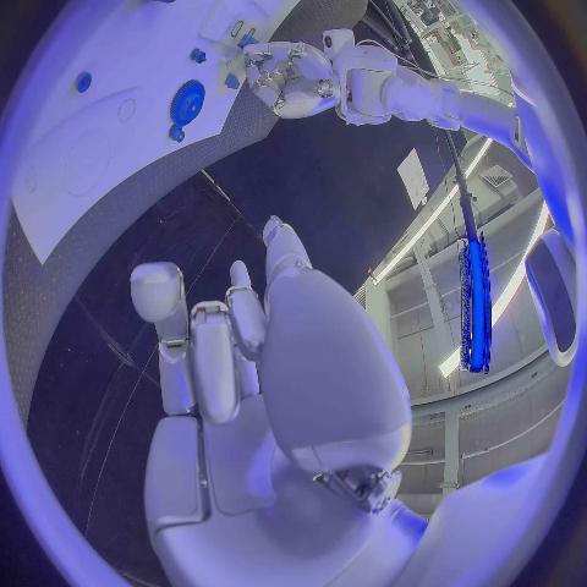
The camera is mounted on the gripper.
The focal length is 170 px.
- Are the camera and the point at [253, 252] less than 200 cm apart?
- Yes
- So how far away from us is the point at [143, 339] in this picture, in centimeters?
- Approx. 52.8 cm
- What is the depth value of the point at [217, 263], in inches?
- Approx. 32.1 in
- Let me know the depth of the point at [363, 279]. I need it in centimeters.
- Approx. 118.0 cm
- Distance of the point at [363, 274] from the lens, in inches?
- Approx. 46.1 in
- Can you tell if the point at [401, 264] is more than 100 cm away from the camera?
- Yes
